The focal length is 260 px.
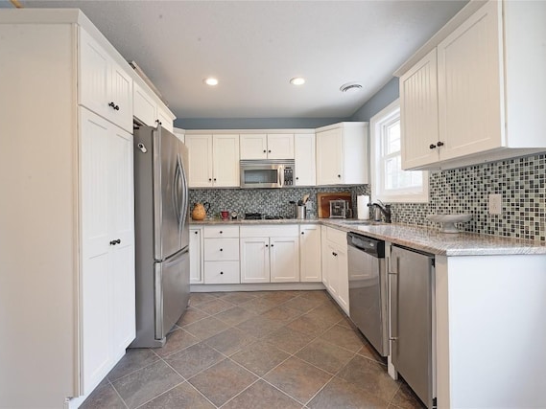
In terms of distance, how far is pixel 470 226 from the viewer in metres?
1.86

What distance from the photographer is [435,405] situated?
1305 millimetres

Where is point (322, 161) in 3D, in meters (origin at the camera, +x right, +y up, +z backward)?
(0.68, 0.60, -3.57)

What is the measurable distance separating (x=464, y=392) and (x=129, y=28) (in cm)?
291

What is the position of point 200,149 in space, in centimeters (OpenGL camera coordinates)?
(-104, 77, -355)

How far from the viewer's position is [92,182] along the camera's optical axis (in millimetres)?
1395

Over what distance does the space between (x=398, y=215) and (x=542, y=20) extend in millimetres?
1814

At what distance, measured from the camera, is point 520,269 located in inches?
48.1

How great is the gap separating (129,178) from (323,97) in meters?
2.40

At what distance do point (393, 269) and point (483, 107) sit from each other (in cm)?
98

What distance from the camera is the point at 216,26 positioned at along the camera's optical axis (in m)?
1.81

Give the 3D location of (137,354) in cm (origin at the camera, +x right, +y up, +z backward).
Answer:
(-103, -114, -189)

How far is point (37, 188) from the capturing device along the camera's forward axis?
1256mm

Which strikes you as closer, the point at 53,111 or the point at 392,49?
the point at 53,111

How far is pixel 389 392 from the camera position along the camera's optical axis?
1.54 m

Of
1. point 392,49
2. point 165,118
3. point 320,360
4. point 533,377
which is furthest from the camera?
point 165,118

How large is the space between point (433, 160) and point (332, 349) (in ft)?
5.04

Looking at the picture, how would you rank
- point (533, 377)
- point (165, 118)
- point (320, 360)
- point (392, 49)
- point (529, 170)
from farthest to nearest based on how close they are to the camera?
1. point (165, 118)
2. point (392, 49)
3. point (320, 360)
4. point (529, 170)
5. point (533, 377)

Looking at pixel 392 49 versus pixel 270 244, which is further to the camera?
pixel 270 244

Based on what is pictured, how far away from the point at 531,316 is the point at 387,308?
0.67 metres

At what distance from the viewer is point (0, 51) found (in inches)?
48.9

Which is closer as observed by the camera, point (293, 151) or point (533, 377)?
point (533, 377)

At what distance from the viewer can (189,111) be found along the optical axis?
346 centimetres
